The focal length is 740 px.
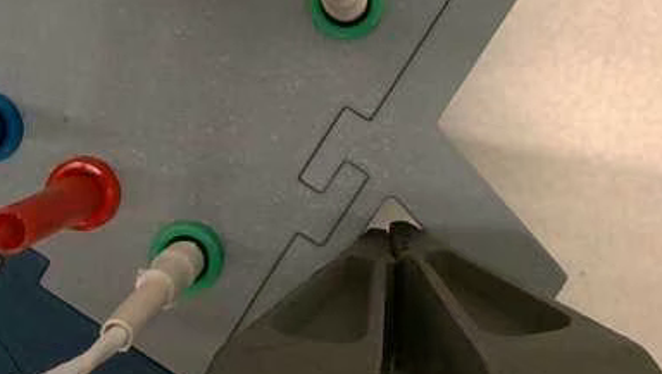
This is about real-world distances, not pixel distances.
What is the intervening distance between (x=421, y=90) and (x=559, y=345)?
5.7cm

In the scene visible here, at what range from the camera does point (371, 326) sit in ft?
0.301

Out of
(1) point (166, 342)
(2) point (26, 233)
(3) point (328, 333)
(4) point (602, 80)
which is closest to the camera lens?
(3) point (328, 333)

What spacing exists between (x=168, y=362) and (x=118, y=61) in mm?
58

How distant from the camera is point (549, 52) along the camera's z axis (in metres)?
0.208

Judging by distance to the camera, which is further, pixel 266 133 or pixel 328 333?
pixel 266 133

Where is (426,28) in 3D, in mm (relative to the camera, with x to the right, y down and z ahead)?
(17, -28, 127)

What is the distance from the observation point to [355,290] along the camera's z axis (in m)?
0.103

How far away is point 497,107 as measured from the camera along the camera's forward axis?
0.213 meters

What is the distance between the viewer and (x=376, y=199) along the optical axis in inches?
5.25

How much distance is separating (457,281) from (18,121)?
86 millimetres

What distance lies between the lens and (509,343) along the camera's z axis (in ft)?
0.284

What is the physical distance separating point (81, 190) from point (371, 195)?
52mm

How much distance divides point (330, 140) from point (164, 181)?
3.2 cm

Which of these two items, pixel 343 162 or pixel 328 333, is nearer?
pixel 328 333

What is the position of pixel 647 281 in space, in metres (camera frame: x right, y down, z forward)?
(0.094, 0.028, 0.219)

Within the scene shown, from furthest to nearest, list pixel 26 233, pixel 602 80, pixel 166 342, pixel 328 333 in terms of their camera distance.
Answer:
pixel 602 80 > pixel 166 342 > pixel 26 233 > pixel 328 333

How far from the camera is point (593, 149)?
0.697 feet

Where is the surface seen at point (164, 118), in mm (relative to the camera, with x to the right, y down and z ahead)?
(-31, -13, 135)

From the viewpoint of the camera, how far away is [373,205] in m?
0.134

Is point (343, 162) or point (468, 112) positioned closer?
point (343, 162)

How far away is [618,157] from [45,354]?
0.523 ft

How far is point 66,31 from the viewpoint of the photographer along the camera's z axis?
0.135 m
